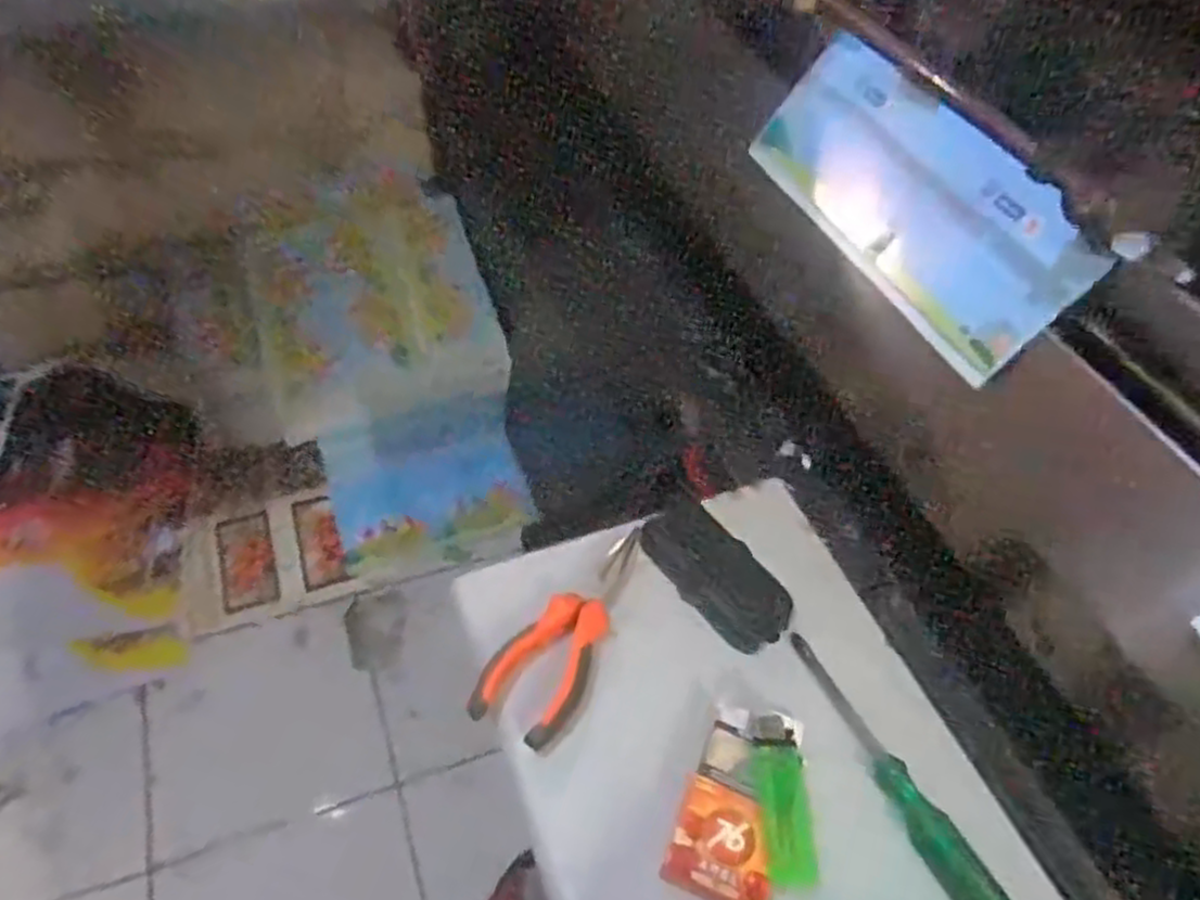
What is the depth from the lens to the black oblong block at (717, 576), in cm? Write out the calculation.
Edges: (656, 515), (779, 638)
Physical size parallel to the image plane ≈ 11.4 cm
Apparent size = sqrt((779 - 656)^2 + (638 - 515)^2) = 174 px
Focal length ≈ 800 px
Depth = focal length * physical size / apparent size = 800 * 11.4 / 174 = 52.4 cm
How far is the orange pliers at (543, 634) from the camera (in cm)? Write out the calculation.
Edges: (644, 524), (530, 748)
Physical size parallel to the image plane ≈ 15.3 cm
Apparent size = sqrt((644 - 530)^2 + (748 - 524)^2) = 251 px
Depth = focal length * physical size / apparent size = 800 * 15.3 / 251 = 48.8 cm
